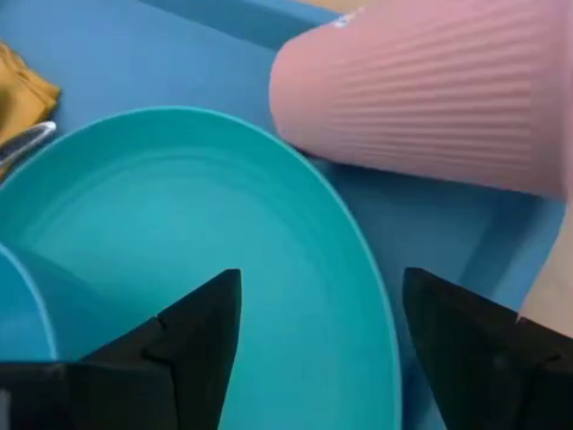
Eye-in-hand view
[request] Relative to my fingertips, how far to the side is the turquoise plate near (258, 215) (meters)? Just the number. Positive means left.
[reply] 0.024
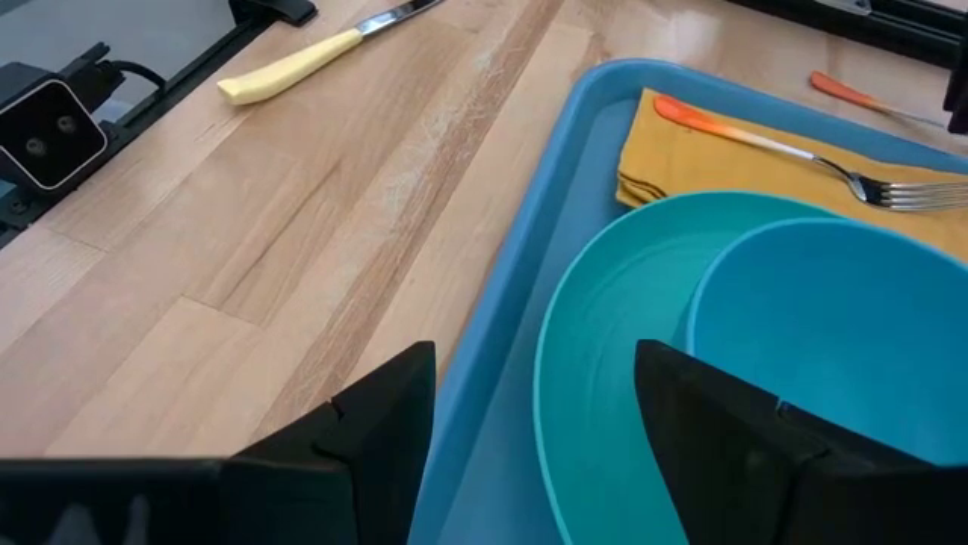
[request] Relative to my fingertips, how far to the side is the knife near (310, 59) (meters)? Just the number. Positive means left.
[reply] 0.127
